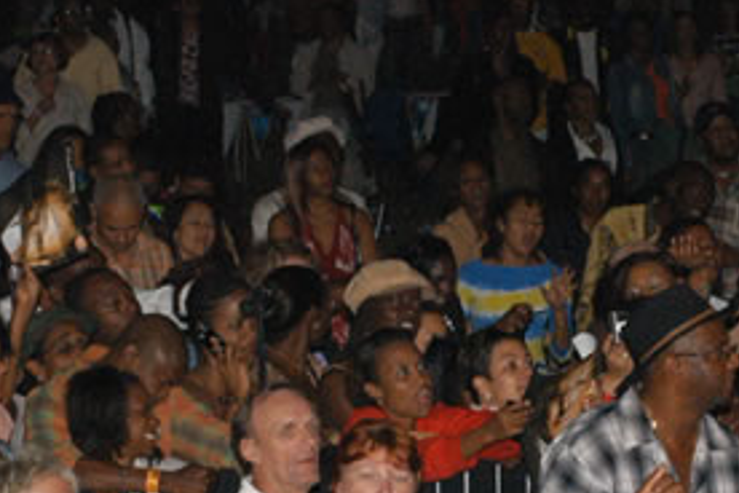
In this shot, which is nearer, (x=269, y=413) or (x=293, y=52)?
(x=269, y=413)

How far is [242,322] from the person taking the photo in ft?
27.8

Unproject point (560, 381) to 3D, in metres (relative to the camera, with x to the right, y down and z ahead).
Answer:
(0.63, 0.45, 8.14)

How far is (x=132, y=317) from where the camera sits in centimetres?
891

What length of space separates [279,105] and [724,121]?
4014 mm

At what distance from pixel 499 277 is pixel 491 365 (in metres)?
2.45

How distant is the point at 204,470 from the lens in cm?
770

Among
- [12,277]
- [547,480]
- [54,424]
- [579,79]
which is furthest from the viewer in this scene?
[579,79]

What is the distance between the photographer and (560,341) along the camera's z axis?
10189 millimetres

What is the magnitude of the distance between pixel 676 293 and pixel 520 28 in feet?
33.3

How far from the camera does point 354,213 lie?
39.0 ft

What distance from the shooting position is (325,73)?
1629 centimetres

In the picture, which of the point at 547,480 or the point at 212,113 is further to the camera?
the point at 212,113

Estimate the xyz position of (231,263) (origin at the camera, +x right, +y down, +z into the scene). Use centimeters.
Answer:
(-62, 8, 1119)

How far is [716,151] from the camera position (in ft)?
43.5

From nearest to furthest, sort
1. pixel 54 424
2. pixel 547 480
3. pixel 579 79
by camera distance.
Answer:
pixel 547 480 < pixel 54 424 < pixel 579 79

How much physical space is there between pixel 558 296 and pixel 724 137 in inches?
123

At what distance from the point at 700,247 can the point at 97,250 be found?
8.17 ft

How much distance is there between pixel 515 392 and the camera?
27.3ft

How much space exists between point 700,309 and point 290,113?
9.77 meters

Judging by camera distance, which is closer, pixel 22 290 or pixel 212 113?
pixel 22 290

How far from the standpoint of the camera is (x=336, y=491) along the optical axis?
6728mm

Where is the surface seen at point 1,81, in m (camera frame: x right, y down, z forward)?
(-1.84, -0.83, 12.63)
